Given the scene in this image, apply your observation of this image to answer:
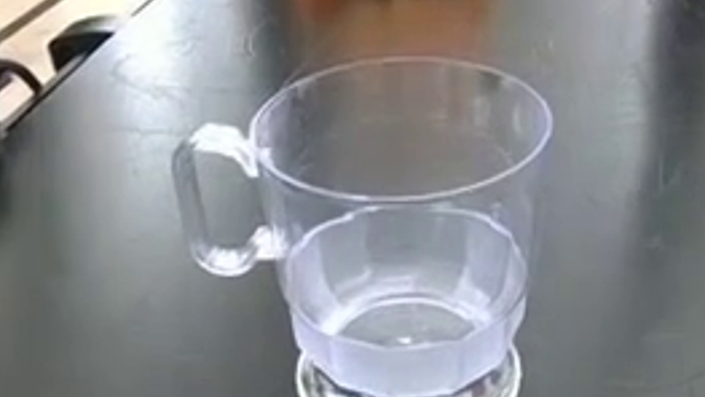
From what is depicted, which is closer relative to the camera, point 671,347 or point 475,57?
point 671,347

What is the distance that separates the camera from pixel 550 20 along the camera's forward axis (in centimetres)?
46.7

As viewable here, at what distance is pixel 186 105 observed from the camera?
0.416 m

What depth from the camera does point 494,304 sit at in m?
0.209

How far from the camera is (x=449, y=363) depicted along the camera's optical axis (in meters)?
0.212

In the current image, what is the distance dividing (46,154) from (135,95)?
61 millimetres

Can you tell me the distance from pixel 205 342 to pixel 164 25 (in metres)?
0.274

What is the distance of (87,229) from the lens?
33.2cm

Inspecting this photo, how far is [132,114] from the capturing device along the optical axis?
41.4cm

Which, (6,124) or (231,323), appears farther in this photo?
(6,124)

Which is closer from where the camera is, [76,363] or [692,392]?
[692,392]

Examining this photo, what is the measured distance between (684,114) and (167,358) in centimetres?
24.1

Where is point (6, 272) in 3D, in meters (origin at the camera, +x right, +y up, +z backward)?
(-0.125, -0.027, -0.312)

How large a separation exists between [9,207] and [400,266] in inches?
8.41

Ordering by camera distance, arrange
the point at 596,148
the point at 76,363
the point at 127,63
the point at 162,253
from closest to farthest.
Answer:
the point at 76,363
the point at 162,253
the point at 596,148
the point at 127,63

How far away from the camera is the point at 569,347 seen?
0.848 feet

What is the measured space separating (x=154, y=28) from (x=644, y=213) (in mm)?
299

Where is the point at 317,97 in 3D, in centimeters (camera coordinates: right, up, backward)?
(-0.9, 2.5, -22.9)

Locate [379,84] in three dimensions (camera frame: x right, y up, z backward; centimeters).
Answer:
(0.7, 2.9, -23.5)

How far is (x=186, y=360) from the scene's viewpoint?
0.266 m

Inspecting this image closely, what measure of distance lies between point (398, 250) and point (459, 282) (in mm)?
17

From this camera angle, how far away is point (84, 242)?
1.067ft

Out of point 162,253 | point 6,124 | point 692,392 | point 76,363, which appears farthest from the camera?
point 6,124
